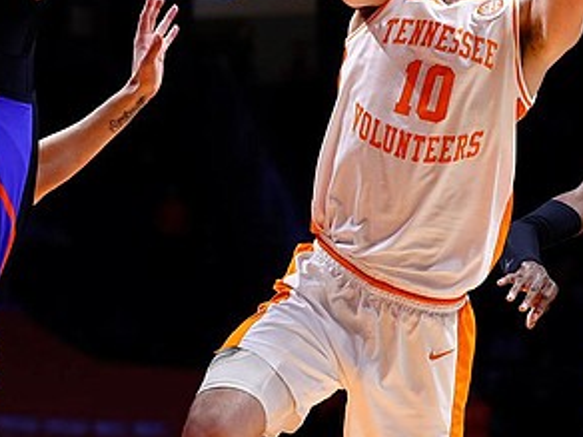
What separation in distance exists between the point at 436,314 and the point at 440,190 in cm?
38

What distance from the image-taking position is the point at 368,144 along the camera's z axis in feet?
21.3

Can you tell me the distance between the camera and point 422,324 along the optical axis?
6493 mm

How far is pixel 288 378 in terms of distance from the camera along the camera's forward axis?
631cm

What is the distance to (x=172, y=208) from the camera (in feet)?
90.9

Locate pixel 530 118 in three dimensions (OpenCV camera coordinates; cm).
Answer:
(333, -139, 2957)

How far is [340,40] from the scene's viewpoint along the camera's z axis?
1168 inches

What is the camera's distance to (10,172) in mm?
5810

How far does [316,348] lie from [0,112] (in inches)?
49.9

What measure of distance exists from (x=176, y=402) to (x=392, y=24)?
18813 mm

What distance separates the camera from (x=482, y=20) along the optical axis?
658 centimetres

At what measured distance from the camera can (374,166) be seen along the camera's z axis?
21.3ft

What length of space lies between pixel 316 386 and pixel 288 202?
2058 cm

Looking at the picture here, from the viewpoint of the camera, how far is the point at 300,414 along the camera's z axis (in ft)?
21.0

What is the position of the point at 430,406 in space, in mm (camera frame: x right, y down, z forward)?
(421, 569, 6468)

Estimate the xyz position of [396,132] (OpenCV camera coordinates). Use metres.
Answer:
(0.32, -0.26, 6.47)
